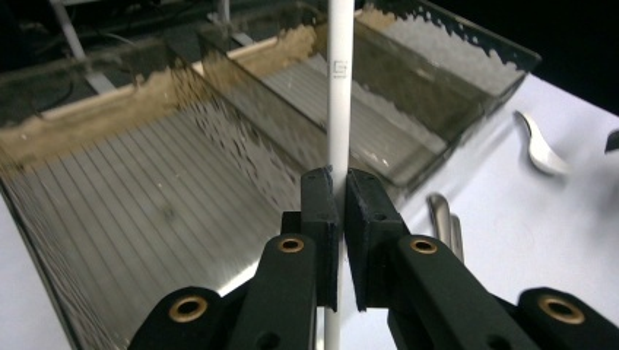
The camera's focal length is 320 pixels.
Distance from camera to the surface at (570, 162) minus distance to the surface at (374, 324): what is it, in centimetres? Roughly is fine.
With the surface at (374, 324) set to zero depth, the surface at (570, 162) sits at 16 cm.

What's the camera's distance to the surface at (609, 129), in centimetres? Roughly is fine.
The camera sees the surface at (609, 129) at a depth of 45 cm.

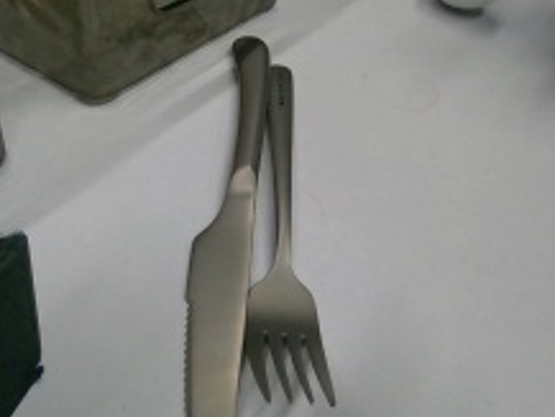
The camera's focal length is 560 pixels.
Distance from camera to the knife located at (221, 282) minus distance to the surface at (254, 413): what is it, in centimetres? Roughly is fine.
With the surface at (254, 413) set to zero depth, the knife located at (221, 282) sits at 3 cm.

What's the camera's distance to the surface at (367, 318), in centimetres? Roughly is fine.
The camera sees the surface at (367, 318) at a depth of 19 cm.

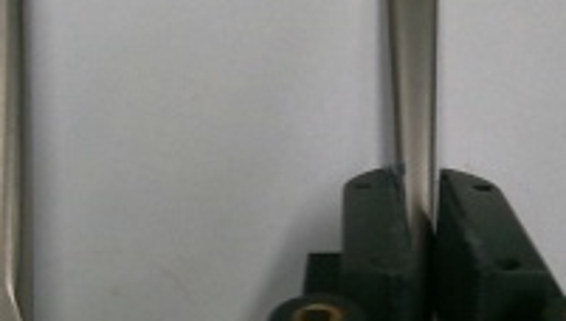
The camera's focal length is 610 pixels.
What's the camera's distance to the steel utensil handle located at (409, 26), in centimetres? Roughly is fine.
The camera sees the steel utensil handle located at (409, 26) at a depth of 13 cm.

